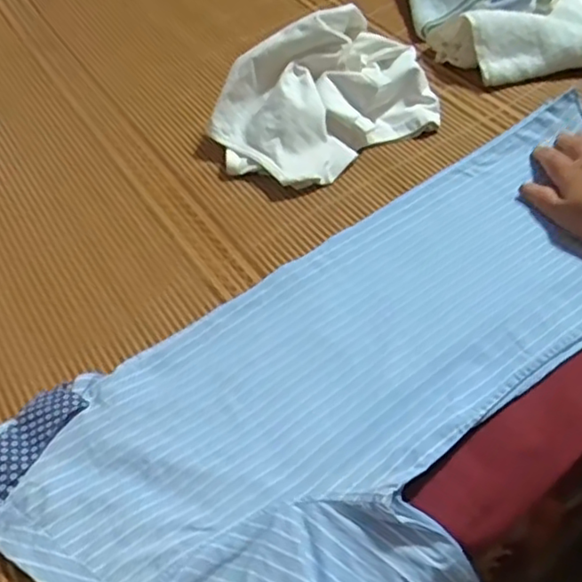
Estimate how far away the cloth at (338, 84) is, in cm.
70.9
